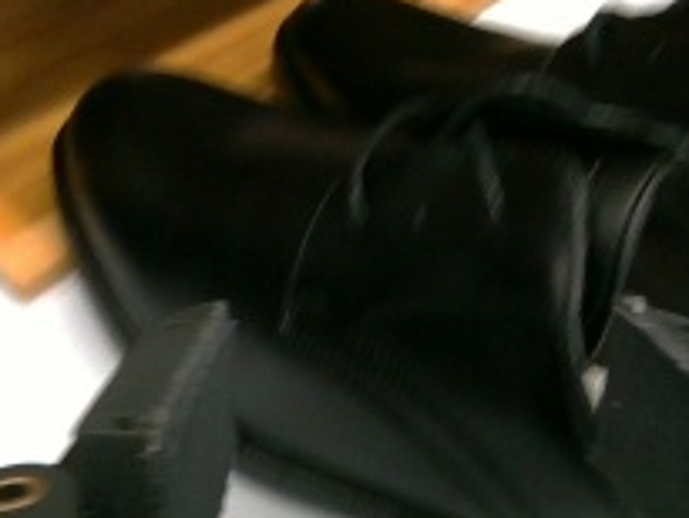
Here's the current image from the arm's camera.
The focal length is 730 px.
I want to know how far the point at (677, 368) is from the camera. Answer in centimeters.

It's about 8.2 cm away.

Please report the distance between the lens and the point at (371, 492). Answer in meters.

It's 0.178 m away.

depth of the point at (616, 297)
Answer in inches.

I'd say 5.5 in.

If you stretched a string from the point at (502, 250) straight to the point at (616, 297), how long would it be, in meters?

I get 0.024 m.

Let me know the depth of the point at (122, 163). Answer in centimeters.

About 22.3 cm from the camera.

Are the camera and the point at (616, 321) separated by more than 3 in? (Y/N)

Y

